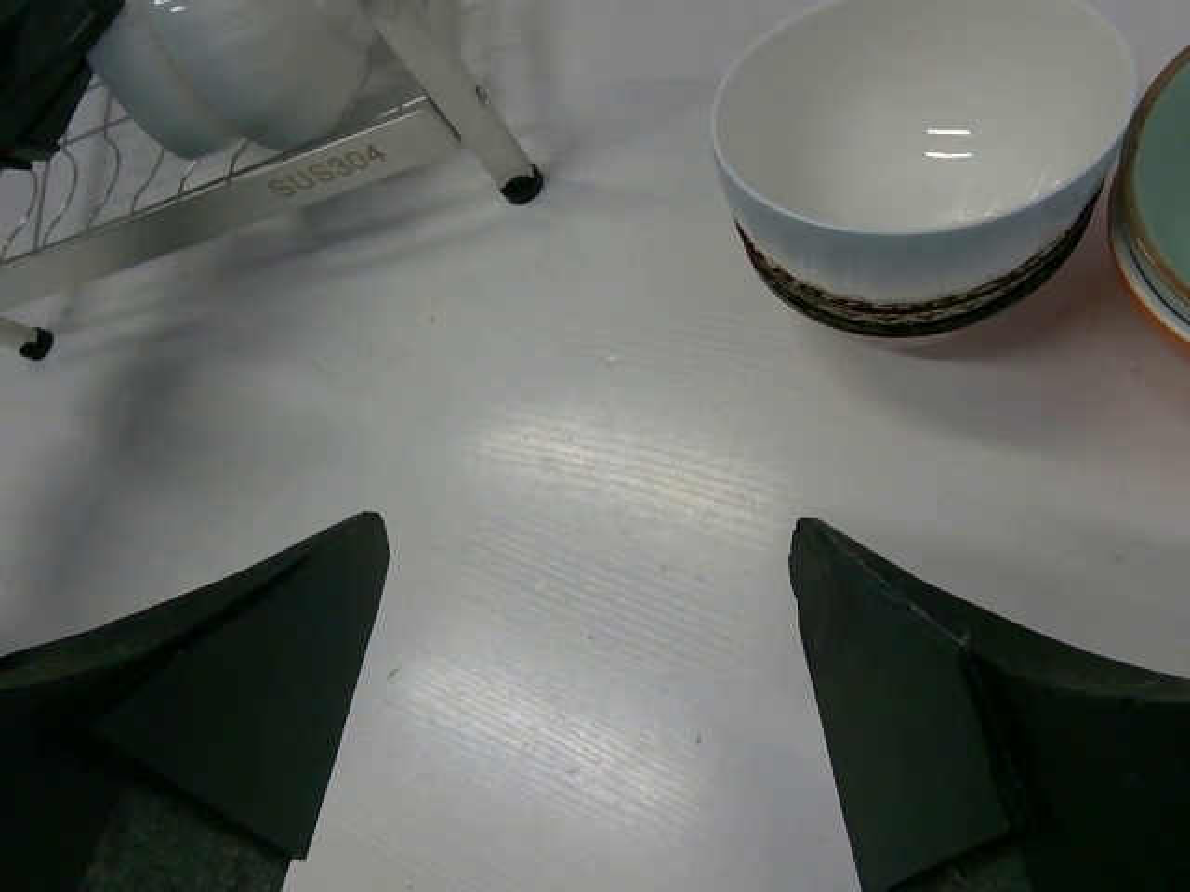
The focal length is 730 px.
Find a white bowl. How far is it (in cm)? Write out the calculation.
Position in the image: (279, 65)
Edge pixels: (186, 75), (365, 75)
Apparent span = 365 - 186 = 179 px
Real span ≈ 8.1 cm
Distance from the camera = focal length · real span / apparent span = 730 · 8.1 / 179 = 33.0 cm
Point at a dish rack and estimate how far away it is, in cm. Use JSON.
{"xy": [402, 129], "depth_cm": 33.7}
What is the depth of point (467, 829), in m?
0.305
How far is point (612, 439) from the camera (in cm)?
33.1
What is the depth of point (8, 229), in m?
0.565
